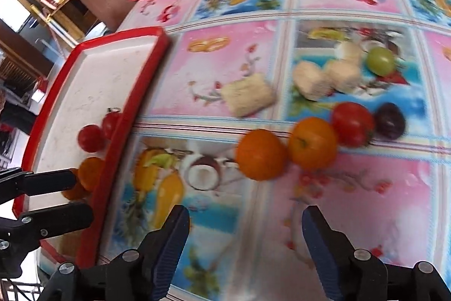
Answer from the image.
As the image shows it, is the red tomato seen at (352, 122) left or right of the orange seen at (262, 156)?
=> right
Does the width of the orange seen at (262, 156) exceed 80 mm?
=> no
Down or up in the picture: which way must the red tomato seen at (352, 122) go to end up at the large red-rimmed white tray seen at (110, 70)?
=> up
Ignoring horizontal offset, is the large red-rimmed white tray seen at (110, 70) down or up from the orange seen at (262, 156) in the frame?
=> up
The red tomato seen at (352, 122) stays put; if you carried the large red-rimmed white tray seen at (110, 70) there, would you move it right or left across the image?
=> right
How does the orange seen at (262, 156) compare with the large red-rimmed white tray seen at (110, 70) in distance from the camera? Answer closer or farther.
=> closer
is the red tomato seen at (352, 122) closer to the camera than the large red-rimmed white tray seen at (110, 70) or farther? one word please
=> closer
